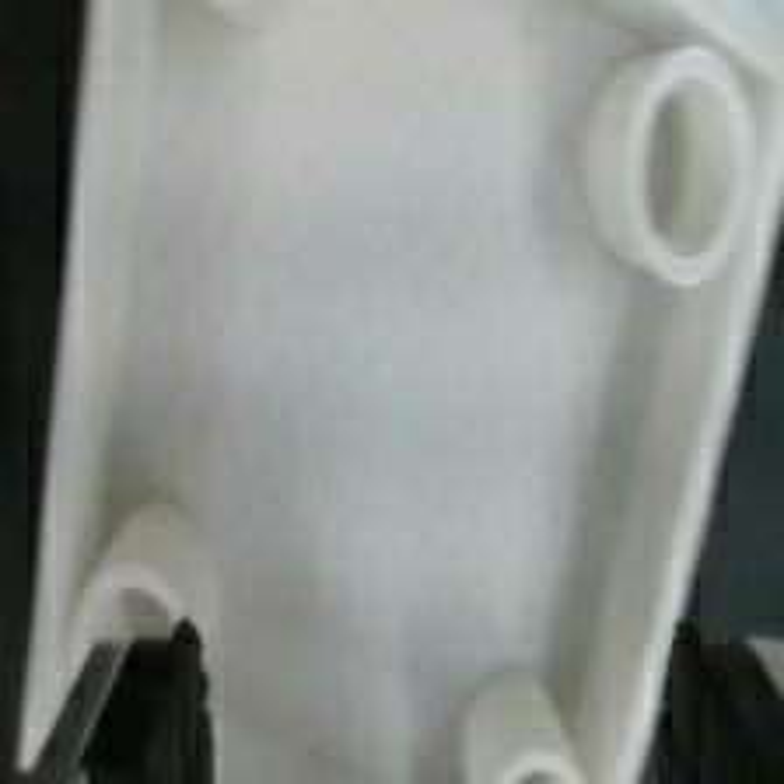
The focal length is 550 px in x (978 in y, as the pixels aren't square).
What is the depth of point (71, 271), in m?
0.154
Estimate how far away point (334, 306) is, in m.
0.169
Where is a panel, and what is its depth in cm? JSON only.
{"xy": [386, 351], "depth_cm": 17.2}
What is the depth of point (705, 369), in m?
0.167
